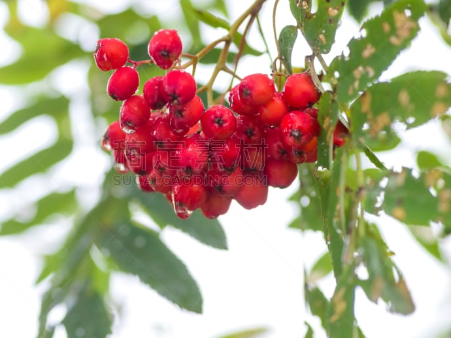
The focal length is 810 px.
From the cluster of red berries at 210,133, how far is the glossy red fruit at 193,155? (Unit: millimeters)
7 mm
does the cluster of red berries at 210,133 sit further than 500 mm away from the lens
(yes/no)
no
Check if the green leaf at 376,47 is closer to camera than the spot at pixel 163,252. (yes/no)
yes
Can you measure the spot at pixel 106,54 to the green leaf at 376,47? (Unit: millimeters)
65 mm
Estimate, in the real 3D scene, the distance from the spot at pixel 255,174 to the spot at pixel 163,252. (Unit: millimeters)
51 mm
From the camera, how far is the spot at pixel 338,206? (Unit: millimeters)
178 mm
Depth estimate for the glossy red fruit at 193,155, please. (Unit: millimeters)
193 mm
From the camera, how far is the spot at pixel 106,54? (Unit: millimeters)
200 mm
